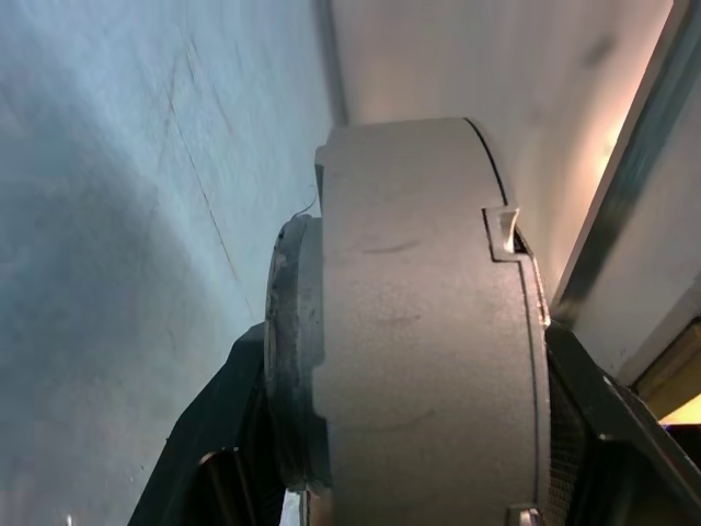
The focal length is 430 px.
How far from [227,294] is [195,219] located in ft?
0.138

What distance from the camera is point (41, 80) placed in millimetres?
103

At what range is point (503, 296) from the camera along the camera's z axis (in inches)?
2.50

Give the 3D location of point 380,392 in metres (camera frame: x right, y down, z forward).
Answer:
(0.004, 0.018, 0.060)

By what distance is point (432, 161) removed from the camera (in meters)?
0.075

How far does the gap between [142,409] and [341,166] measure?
114 mm

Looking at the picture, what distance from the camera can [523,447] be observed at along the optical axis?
6.1cm

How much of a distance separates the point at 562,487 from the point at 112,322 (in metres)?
0.123

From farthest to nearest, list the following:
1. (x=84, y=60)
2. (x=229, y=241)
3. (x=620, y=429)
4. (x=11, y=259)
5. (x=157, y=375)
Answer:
(x=229, y=241) > (x=157, y=375) > (x=84, y=60) > (x=11, y=259) > (x=620, y=429)

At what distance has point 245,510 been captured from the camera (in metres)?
0.065

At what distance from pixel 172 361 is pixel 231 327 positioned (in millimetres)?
57

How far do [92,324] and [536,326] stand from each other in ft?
0.376

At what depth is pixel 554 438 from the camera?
0.068 metres

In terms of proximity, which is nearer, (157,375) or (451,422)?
(451,422)

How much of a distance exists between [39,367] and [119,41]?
0.105m

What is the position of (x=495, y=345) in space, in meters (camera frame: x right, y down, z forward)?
(0.021, 0.011, 0.062)

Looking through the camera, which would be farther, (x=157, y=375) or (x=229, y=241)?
(x=229, y=241)

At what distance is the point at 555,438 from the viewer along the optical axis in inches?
2.67

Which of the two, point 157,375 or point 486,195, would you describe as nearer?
point 486,195

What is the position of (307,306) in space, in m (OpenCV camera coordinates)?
(-0.007, 0.006, 0.069)

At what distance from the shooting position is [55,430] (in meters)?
0.104

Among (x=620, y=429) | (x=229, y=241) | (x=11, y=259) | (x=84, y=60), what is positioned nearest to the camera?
(x=620, y=429)

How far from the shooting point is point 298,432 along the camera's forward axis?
6.9 centimetres
